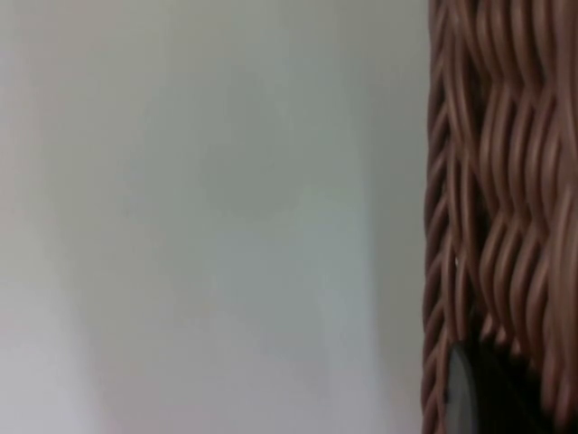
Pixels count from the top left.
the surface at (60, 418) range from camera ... 21.7 cm
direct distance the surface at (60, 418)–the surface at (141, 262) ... 6.7 cm
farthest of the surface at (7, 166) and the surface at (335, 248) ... the surface at (335, 248)
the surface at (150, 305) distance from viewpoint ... 22.8 cm
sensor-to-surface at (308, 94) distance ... 25.0 cm
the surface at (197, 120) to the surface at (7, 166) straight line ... 7.3 cm
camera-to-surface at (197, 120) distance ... 23.1 cm
